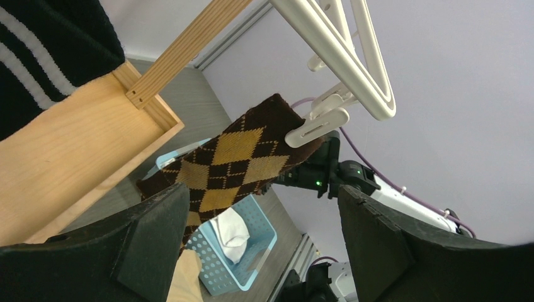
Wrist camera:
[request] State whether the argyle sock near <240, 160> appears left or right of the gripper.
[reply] left
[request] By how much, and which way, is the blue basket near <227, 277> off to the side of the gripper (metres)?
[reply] 0.070 metres to the left
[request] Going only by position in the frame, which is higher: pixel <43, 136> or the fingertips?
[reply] pixel <43, 136>
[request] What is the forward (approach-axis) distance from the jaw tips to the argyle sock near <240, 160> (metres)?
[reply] 0.069 metres
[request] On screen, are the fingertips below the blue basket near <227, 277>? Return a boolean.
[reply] false
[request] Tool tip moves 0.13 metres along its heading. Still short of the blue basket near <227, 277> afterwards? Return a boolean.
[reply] false
